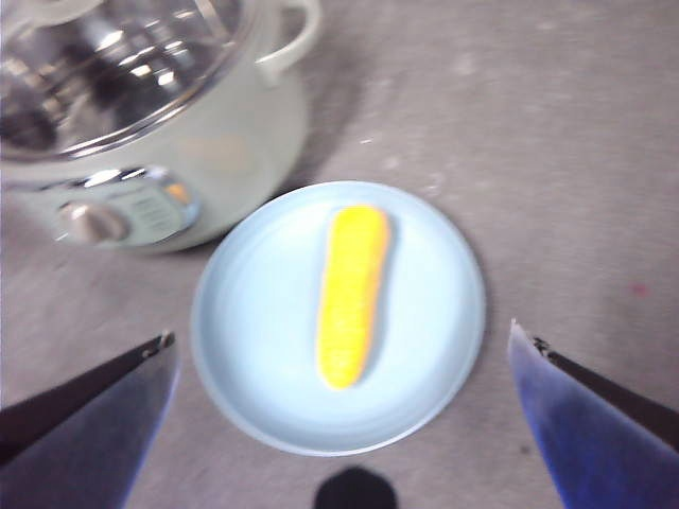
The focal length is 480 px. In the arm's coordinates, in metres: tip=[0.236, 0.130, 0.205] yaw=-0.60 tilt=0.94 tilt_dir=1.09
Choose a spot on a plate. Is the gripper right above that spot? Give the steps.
Plate: pixel (435, 319)
Going straight down, the gripper lands at: (392, 461)
Error right in the image ≈ 0.034 m
Error up in the image ≈ 0.089 m
Image right, in the arm's axes = (cos(yaw), sin(yaw)) = (cos(-0.60), sin(-0.60)) = (0.825, -0.565)
Image up, in the arm's axes = (-sin(yaw), cos(yaw)) = (0.565, 0.825)
Move = error right × image right + error up × image up = 0.034 × (0.825, -0.565) + 0.089 × (0.565, 0.825) = (0.078, 0.054) m
Goal = tip + move = (0.236, 0.130) + (0.078, 0.054) = (0.314, 0.184) m
Distance to move = √(0.078² + 0.054²) = 0.095 m
Lined up (within 0.02 m)? 0.095 ≥ 0.02, so no
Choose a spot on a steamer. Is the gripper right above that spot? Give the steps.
Steamer: pixel (160, 127)
Going straight down, the gripper lands at: (392, 461)
Error right in the image ≈ -0.123 m
Error up in the image ≈ 0.167 m
Image right, in the arm's axes = (cos(yaw), sin(yaw)) = (cos(-0.60), sin(-0.60)) = (0.825, -0.565)
Image up, in the arm's axes = (-sin(yaw), cos(yaw)) = (0.565, 0.825)
Move = error right × image right + error up × image up = -0.123 × (0.825, -0.565) + 0.167 × (0.565, 0.825) = (-0.007, 0.207) m
Goal = tip + move = (0.236, 0.130) + (-0.007, 0.207) = (0.229, 0.337) m
Distance to move = √((-0.007)² + 0.207²) = 0.207 m
Lined up (within 0.02 m)? 0.207 ≥ 0.02, so no
